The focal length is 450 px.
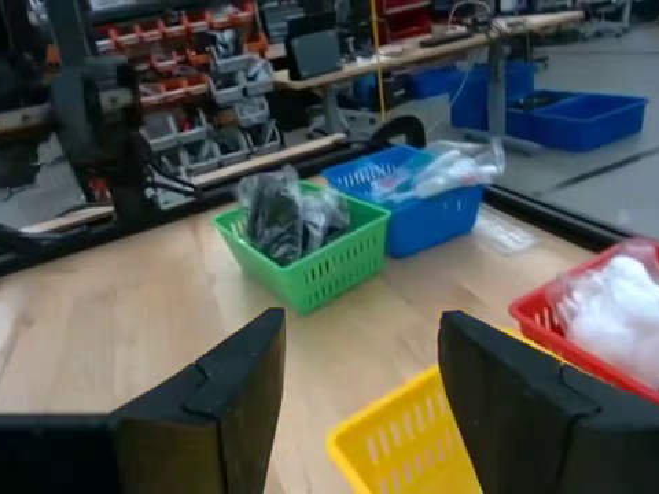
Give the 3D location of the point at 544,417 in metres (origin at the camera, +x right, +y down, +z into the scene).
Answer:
(0.031, 0.025, 0.065)

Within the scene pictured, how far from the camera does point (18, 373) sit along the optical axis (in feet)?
1.204

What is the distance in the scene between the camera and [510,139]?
2.999 meters

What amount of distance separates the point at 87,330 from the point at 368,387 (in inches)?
11.07

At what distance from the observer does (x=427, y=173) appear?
1.255 feet

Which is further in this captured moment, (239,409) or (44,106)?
(44,106)

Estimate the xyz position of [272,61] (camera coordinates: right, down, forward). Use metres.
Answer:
(-0.284, -0.925, 2.190)

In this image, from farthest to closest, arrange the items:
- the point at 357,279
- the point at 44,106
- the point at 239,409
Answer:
the point at 357,279, the point at 44,106, the point at 239,409

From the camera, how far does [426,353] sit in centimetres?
30.9

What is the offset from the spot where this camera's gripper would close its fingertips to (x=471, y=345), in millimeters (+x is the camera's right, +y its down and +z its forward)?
(20, 0, -23)

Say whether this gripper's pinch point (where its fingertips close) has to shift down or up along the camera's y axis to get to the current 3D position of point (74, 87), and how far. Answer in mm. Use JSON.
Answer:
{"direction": "up", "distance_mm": 133}

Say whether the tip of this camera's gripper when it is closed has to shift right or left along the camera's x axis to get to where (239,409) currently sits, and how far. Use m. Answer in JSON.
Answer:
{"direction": "left", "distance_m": 0.021}

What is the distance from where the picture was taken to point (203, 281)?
450mm

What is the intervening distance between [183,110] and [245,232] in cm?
187.6

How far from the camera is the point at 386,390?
0.288m

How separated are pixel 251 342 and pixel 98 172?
0.566 m

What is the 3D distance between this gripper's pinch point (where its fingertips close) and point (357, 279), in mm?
279

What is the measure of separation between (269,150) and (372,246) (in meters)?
1.945

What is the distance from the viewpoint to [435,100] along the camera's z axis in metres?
3.979

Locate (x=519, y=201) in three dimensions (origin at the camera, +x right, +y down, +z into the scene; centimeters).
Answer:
(18.7, -4.5, 44.0)

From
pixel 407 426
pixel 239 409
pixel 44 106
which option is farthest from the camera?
pixel 44 106

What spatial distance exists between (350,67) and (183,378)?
229.4cm

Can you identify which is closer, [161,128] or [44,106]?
[44,106]

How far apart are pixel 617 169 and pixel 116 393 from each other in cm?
277.1

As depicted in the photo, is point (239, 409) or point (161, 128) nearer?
point (239, 409)

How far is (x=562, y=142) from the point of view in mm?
2757

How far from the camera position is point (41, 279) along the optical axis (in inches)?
20.47
